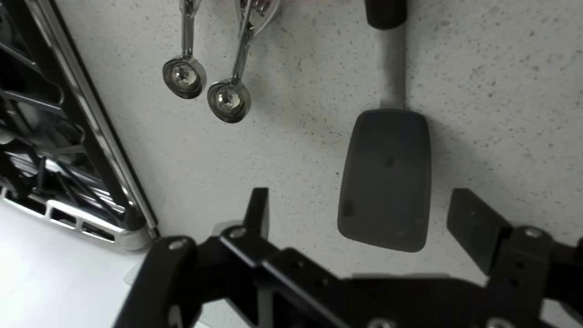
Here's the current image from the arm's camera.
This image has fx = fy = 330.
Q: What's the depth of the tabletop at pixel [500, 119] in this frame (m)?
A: 0.248
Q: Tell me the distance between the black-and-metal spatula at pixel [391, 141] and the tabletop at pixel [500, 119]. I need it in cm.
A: 7.9
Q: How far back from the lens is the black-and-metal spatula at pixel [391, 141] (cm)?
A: 26.8
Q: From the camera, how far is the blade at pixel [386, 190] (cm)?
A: 26.5
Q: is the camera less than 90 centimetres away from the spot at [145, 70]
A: yes
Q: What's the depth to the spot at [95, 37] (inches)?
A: 15.4
